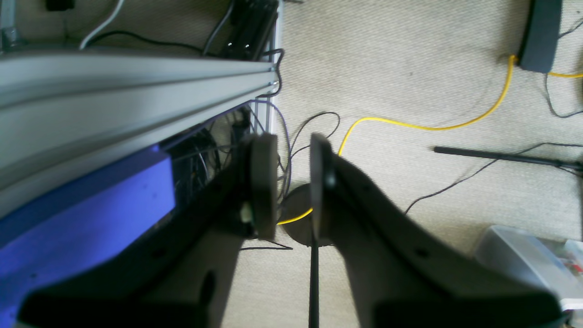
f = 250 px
**Question:** Tell me the distance between the camera and the point at column 138, row 259. (in centimetres) Answer in a sentence.
**Answer:** Looking through the camera, the point at column 138, row 259 is about 5.6 centimetres away.

**Question:** How far from the camera would you say the point at column 272, row 41 is (centimetres)? Answer in a sentence.
**Answer:** Seen from the camera, the point at column 272, row 41 lies at a depth of 58.4 centimetres.

**Question:** Distance from camera to the point at column 503, row 135: does it exceed 120 centimetres?
**Answer:** No

**Question:** Could you work out the distance between the point at column 82, row 227 and the point at column 475, row 50 (centimetres)? Answer in a sentence.
**Answer:** The 3D distance between the point at column 82, row 227 and the point at column 475, row 50 comes to 76.2 centimetres.

